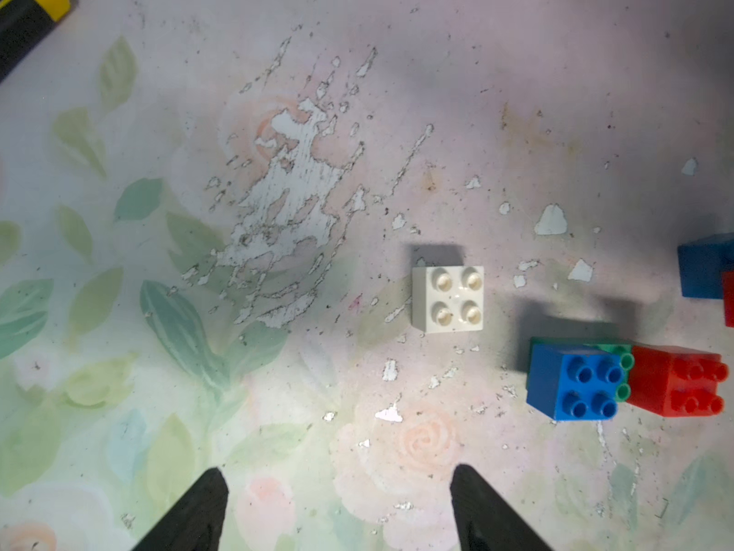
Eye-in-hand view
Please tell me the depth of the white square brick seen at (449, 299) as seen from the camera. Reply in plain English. I'd say 160 mm.
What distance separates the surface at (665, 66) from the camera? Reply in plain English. About 208 mm from the camera.
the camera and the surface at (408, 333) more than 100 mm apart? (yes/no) Yes
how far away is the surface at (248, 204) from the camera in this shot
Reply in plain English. Maybe 154 mm.
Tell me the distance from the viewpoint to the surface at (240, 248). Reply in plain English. Looks like 154 mm.
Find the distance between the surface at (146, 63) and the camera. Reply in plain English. About 141 mm.
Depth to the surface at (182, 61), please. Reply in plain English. Roughly 145 mm from the viewpoint.
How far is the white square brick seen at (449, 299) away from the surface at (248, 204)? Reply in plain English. The distance is about 111 mm.
